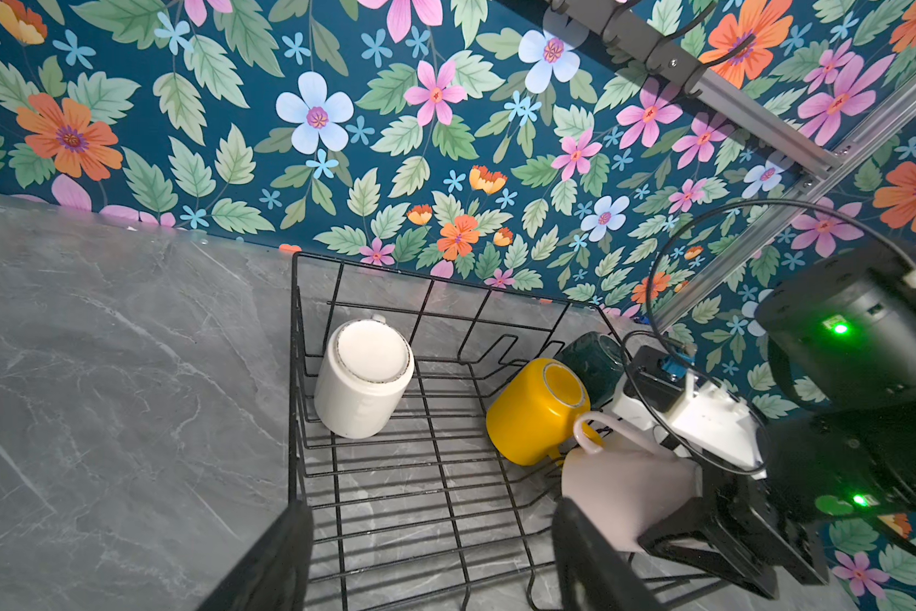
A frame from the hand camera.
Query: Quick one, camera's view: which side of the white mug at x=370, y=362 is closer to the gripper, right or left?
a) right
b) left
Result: a
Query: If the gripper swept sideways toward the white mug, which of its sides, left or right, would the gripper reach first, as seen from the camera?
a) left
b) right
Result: b
